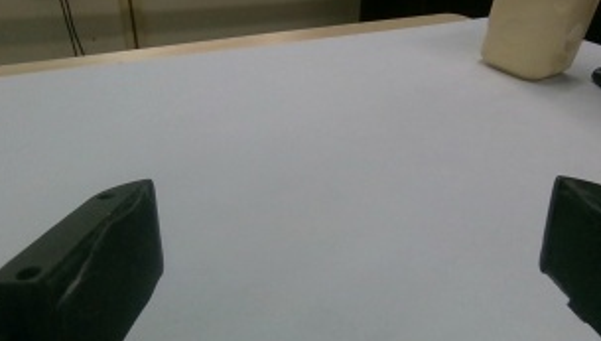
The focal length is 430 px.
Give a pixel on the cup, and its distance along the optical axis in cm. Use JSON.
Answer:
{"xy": [542, 16], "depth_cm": 40.8}

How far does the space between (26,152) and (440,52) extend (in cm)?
43.0

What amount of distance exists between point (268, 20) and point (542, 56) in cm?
139.3

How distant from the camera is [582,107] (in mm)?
399

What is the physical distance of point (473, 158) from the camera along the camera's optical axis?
307 millimetres

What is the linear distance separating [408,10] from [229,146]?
1.414m

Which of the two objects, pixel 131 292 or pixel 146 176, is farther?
pixel 146 176

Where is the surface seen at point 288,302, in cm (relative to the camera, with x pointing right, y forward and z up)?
(-0.5, 19.3, -5.9)

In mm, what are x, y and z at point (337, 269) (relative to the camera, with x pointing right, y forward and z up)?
(19, 212, -49)

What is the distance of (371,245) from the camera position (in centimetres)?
22.6

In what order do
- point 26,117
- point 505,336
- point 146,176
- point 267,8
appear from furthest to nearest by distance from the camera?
point 267,8 > point 26,117 > point 146,176 > point 505,336

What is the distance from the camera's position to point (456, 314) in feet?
0.633

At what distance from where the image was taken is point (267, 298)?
194 millimetres

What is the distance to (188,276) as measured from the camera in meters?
0.201

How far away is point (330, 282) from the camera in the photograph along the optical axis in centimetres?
20.3

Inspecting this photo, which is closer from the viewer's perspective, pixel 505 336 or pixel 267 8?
pixel 505 336

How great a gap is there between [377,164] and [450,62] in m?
0.251

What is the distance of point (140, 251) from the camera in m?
0.084
